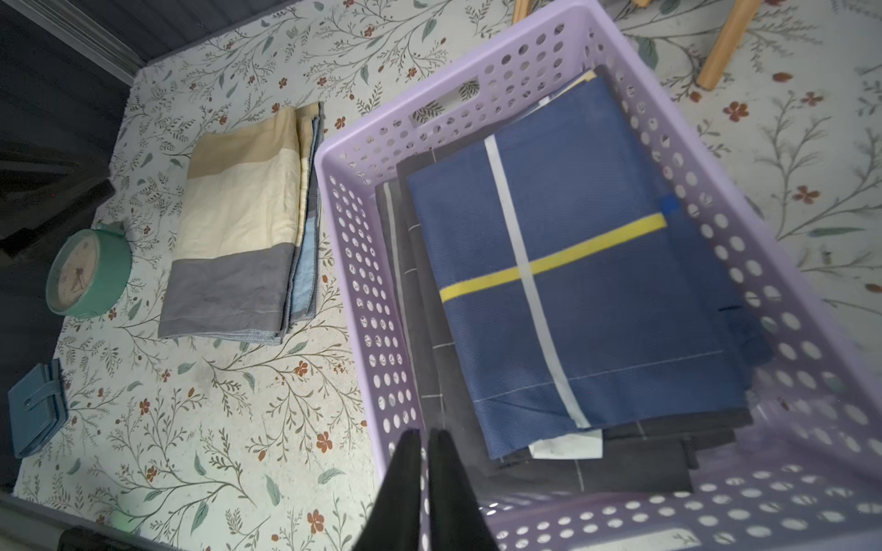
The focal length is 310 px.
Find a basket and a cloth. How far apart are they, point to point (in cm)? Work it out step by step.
Basket: pixel (751, 511), depth ≈ 17.2 cm
Cloth: pixel (632, 301), depth ≈ 19.6 cm
Difference in the image plane ≈ 11.8 cm
Depth difference = 19.6 - 17.2 = 2.4 cm
Straight-line distance = √(difference in the image plane² + depth difference²) = √(11.8² + 2.4²) = 12.0 cm
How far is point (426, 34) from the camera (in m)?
0.401
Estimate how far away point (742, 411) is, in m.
0.176
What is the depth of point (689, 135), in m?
0.188
